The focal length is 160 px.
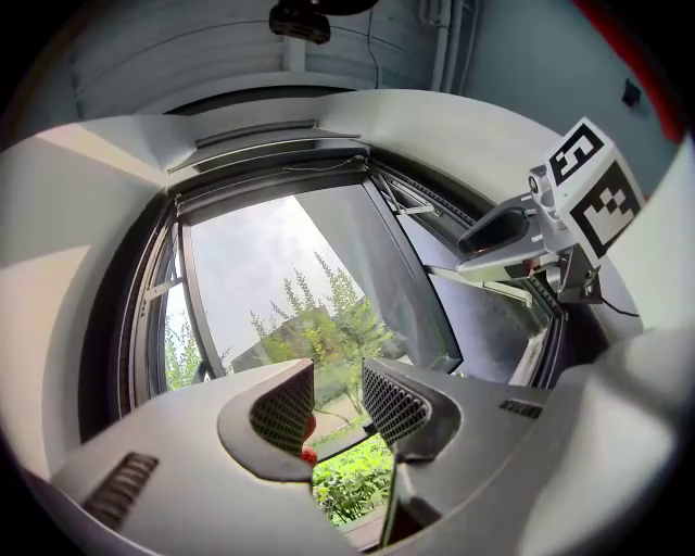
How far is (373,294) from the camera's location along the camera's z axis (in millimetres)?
502

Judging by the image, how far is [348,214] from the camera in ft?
1.829

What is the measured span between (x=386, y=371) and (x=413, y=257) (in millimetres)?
496

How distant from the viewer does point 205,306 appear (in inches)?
13.82

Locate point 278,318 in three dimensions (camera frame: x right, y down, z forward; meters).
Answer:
(-0.176, 0.106, 0.403)

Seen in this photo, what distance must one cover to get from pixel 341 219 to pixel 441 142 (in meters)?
0.389

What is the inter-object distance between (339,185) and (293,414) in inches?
25.84

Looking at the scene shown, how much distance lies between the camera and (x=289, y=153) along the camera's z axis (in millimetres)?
437

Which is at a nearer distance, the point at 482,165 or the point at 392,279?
the point at 482,165

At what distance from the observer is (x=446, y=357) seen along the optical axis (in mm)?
499

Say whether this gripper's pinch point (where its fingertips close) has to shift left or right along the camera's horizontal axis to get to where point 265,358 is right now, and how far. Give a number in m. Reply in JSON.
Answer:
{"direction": "left", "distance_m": 0.211}

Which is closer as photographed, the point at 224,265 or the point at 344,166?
the point at 224,265

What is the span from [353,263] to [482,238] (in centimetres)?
37.3

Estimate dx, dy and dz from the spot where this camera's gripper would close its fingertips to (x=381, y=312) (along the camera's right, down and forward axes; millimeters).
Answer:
(102, 53, 387)

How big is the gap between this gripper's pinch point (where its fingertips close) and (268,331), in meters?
0.355

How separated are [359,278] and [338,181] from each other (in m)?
0.371

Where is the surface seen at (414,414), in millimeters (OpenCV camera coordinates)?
(34, 68, 65)

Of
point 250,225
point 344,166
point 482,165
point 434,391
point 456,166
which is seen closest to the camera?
point 434,391

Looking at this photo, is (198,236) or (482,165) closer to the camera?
(482,165)

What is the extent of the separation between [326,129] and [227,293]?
3.396ft

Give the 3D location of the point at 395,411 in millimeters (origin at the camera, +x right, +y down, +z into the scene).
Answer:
(28, 76, 77)

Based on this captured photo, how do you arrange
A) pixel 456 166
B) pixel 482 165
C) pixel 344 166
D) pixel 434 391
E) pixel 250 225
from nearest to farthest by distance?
pixel 434 391, pixel 482 165, pixel 456 166, pixel 250 225, pixel 344 166

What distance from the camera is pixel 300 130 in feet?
2.453

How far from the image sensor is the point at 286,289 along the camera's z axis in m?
0.430

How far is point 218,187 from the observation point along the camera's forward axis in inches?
14.63

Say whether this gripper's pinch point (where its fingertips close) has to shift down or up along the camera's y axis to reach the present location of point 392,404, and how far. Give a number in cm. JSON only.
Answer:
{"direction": "down", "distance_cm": 2.0}

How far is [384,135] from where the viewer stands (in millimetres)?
491
